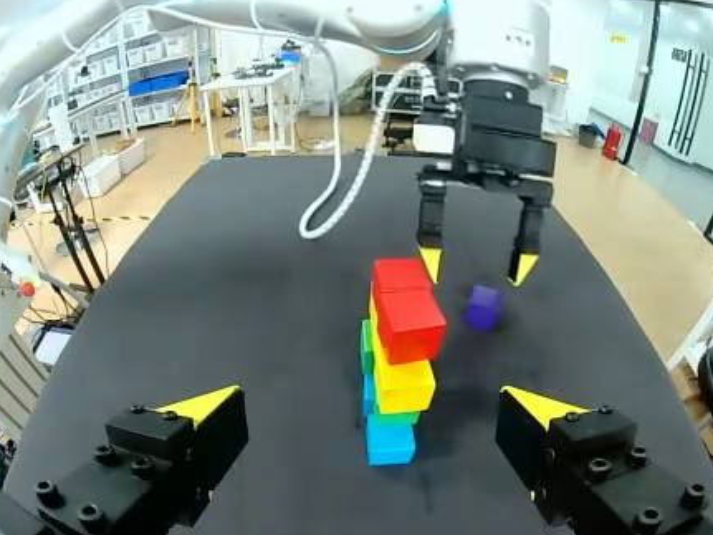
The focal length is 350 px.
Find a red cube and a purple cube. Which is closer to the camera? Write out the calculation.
Red cube: pixel (412, 323), depth ≈ 18.7 cm
Purple cube: pixel (485, 302), depth ≈ 33.1 cm
Comparison: 18.7 < 33.1
Closer to the camera: red cube
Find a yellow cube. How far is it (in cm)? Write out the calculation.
Pixel: (404, 385)
Edge pixels: (373, 367), (430, 364)
Apparent span = sqrt((430 - 373)^2 + (367 - 364)^2) = 57 px
Real span ≈ 3.3 cm
Distance from the camera = focal length * real span / apparent span = 350 * 3.3 / 57 = 20.3 cm
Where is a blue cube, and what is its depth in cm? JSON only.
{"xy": [391, 443], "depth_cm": 21.6}
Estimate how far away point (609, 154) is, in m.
3.678
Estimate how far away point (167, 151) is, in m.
2.826
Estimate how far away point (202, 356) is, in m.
0.287
